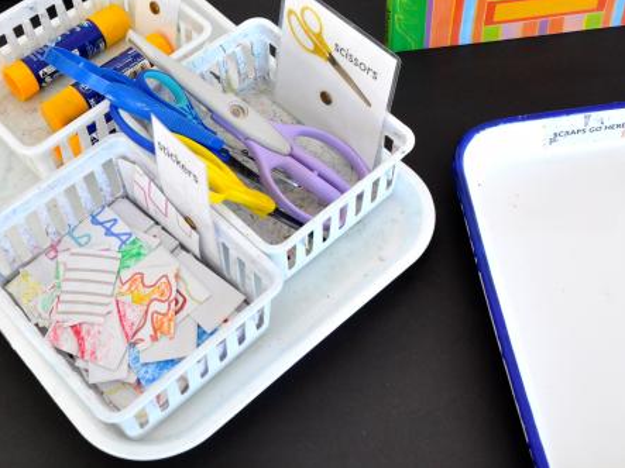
[request] Measure the scissors at <179, 123> for me, longest side. Answer in a sentence.
[reply] In real life, the scissors at <179, 123> is about 19.0 centimetres long.
[request] Estimate the camera's range to the white plastic basket at <72, 209>. Answer in a sentence.
[reply] The depth of the white plastic basket at <72, 209> is 75.6 centimetres.
[request] What distance is the label card at <333, 74> from the camera at? Answer in a sentence.
[reply] Relative to the camera, the label card at <333, 74> sits at a depth of 77.7 centimetres.
[request] Give me the width of the white plastic basket at <72, 209>, please. Answer in a sentence.
[reply] The physical width of the white plastic basket at <72, 209> comes out to 13.9 centimetres.
